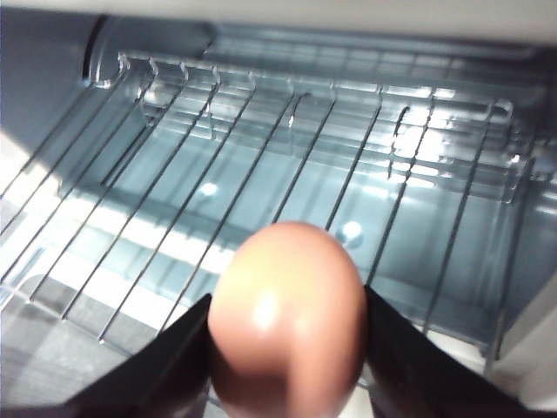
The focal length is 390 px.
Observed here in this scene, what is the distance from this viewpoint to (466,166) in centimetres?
23.4

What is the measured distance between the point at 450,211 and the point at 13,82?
260 mm

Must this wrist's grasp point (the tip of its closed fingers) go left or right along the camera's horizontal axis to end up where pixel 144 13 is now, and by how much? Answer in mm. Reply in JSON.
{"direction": "left", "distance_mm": 43}

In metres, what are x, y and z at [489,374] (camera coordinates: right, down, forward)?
(0.081, 0.066, 0.157)

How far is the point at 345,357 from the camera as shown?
0.089 metres

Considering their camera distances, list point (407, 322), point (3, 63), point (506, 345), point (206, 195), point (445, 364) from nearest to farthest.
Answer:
point (445, 364) → point (407, 322) → point (506, 345) → point (3, 63) → point (206, 195)

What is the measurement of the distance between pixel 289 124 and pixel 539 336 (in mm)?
184

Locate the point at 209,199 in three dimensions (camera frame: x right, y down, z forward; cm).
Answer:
(-5.2, -0.5, 26.8)

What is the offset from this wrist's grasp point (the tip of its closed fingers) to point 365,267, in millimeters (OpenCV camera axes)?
(44, 4, 96)

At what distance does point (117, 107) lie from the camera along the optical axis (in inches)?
11.33

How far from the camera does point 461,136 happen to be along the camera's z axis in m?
0.238

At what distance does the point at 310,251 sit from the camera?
9.7 cm

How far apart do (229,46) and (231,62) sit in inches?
0.78

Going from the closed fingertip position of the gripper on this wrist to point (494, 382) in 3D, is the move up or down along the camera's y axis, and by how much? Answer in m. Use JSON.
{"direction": "down", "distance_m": 0.041}

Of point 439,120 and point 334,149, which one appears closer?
point 439,120

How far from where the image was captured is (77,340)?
250mm

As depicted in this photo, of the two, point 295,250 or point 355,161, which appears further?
point 355,161

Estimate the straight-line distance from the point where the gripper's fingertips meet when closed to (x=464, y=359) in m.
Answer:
0.097

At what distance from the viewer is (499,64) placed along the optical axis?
27.7cm

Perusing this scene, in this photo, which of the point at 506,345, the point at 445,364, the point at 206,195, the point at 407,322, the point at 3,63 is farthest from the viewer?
the point at 206,195

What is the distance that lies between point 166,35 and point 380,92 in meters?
0.181

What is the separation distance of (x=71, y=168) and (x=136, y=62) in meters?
0.089

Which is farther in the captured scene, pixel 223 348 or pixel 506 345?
pixel 506 345

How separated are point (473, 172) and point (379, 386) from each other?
0.521 feet

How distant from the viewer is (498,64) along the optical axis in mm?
277

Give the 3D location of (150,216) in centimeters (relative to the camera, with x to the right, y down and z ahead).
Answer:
(-8.5, 0.5, 24.8)

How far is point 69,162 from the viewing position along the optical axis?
266mm
